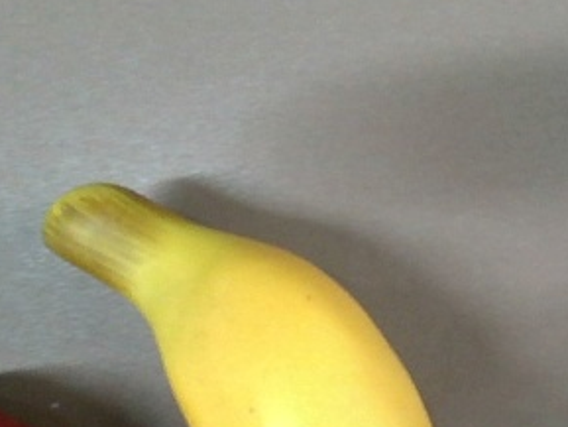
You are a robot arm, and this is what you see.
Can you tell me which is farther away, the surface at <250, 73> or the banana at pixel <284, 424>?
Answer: The surface at <250, 73>.
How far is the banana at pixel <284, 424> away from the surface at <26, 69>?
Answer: 4.1 inches.
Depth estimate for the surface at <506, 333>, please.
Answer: 6.5 inches.
